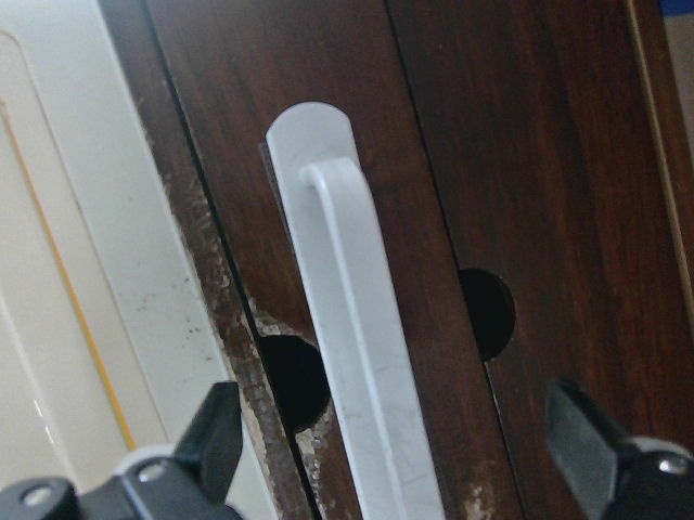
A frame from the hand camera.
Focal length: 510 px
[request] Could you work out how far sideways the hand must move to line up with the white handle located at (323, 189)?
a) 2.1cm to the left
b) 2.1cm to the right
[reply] a
